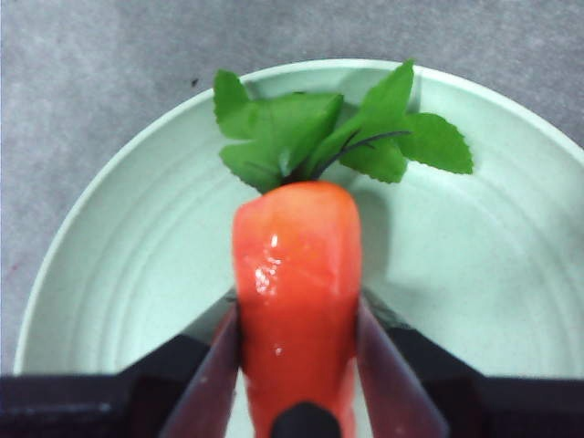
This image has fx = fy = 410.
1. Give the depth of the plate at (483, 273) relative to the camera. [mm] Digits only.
138
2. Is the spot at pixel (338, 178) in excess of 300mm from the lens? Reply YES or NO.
NO
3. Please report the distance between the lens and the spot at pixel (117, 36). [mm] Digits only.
193
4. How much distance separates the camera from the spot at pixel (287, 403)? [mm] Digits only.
108
